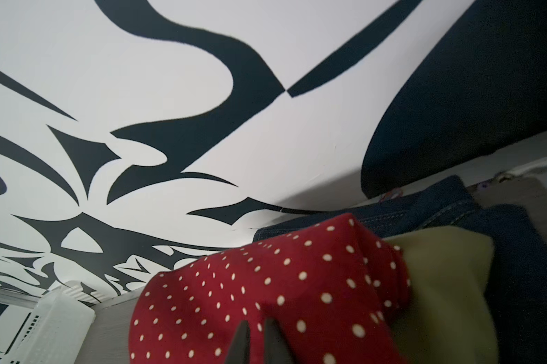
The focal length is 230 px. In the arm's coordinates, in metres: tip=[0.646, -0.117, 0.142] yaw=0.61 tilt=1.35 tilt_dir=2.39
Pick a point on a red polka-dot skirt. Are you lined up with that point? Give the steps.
Red polka-dot skirt: at (323, 278)
Going straight down, the gripper lands at: (257, 330)
Gap right in the image ≈ 0.033 m
Gap up in the image ≈ 0.010 m
Image right, in the arm's axes = (cos(yaw), sin(yaw)) = (cos(0.61), sin(0.61)) = (0.820, 0.573)
Image up, in the arm's axes = (-sin(yaw), cos(yaw)) = (-0.573, 0.820)
Move = gap right * image right + gap up * image up = 0.033 * (0.820, 0.573) + 0.010 * (-0.573, 0.820) = (0.021, 0.027) m
Target = tip + move = (0.646, -0.117) + (0.021, 0.027) = (0.667, -0.090) m
Length of the move = sqrt(0.021^2 + 0.027^2) = 0.034 m
Lined up (within 0.02 m)? 0.034 >= 0.02, so no
